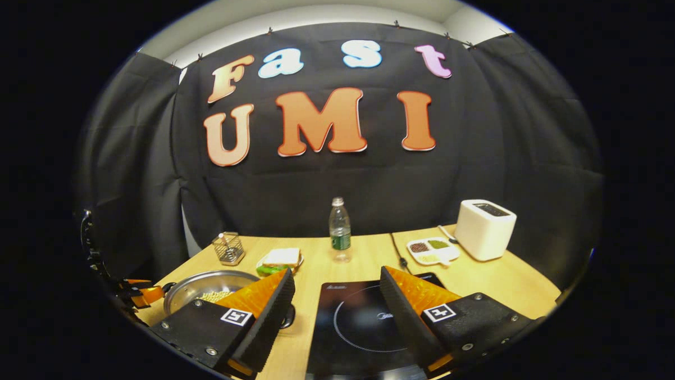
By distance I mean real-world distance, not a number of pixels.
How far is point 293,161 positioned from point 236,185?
0.30m

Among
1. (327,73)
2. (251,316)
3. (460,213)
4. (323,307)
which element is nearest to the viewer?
(251,316)

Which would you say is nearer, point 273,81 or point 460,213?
point 460,213

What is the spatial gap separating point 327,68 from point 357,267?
2.874 ft

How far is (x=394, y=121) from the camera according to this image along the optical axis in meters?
0.66

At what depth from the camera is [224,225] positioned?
763 mm

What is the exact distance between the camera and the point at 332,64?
1.978 ft

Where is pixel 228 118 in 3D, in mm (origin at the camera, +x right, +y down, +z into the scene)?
(-498, -378, 654)

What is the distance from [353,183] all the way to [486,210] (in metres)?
0.51

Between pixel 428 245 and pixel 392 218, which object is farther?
pixel 392 218

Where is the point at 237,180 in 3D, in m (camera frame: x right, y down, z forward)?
(-0.447, -0.048, 0.714)

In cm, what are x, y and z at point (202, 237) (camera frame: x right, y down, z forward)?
(-77.2, 30.6, 77.7)

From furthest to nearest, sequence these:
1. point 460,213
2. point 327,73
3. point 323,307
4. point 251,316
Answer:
point 327,73, point 460,213, point 323,307, point 251,316

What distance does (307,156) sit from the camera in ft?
2.28

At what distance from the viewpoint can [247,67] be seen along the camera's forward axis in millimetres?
599

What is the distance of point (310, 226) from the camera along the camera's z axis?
2.492 ft

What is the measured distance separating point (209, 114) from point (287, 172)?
0.56 meters

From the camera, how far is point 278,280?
0.12 meters

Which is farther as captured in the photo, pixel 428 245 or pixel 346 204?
pixel 346 204

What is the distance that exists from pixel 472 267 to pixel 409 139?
0.59m

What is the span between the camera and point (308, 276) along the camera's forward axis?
18.18 inches

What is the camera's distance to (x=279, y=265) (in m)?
0.48

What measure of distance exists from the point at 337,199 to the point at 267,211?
0.40m
